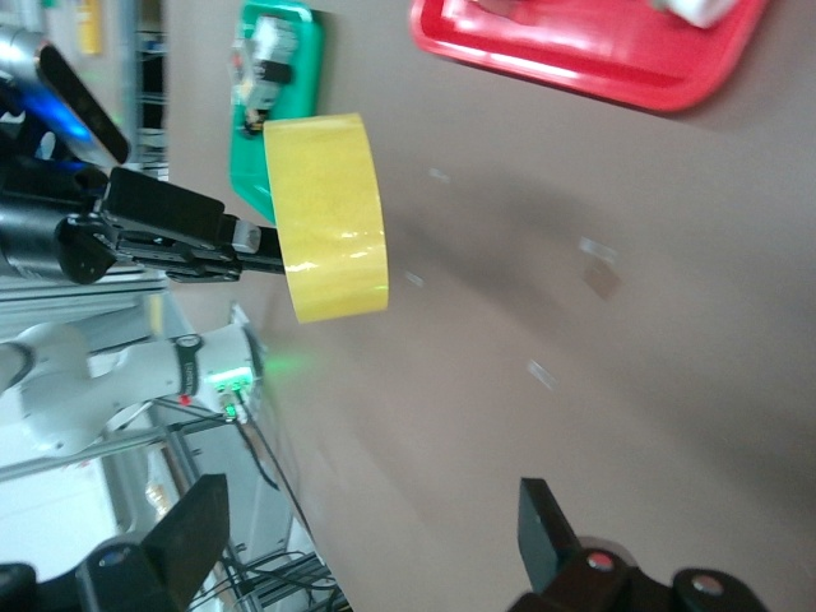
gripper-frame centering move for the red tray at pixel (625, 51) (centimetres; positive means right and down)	(17.5, -22.8)
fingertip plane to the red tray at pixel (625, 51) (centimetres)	23.2
